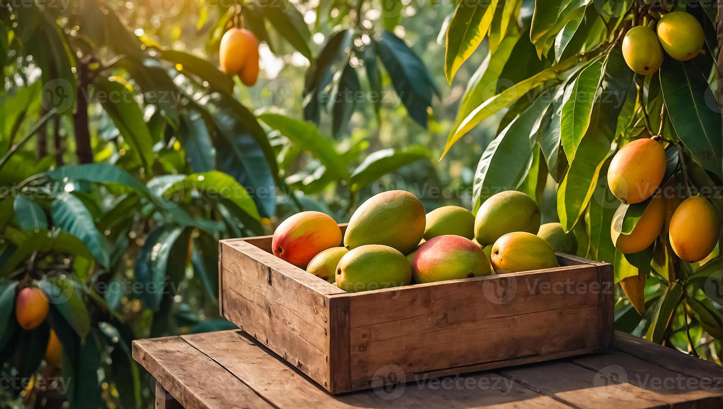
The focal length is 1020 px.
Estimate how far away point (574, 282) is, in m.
1.355
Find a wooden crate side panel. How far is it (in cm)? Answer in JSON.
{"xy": [473, 322], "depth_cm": 130.1}
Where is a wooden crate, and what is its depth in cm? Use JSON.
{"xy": [415, 317], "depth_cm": 126.3}
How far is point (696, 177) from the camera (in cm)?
141.2
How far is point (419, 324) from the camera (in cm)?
126.7
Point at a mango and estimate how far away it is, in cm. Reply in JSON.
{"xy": [387, 222], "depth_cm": 137.7}
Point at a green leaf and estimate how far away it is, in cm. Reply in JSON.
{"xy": [505, 99], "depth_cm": 153.3}
